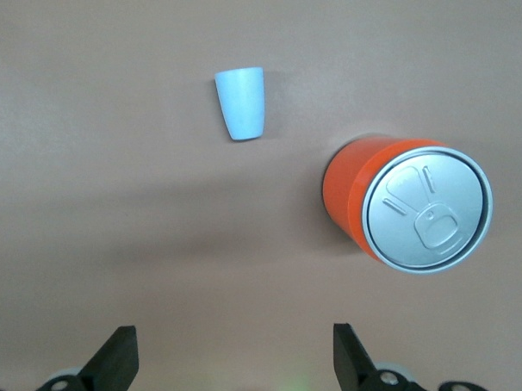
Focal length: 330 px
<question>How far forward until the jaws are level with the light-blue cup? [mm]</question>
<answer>377</answer>
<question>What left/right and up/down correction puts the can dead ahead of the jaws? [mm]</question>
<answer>right 203 and up 41</answer>
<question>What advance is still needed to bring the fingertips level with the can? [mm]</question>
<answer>249</answer>
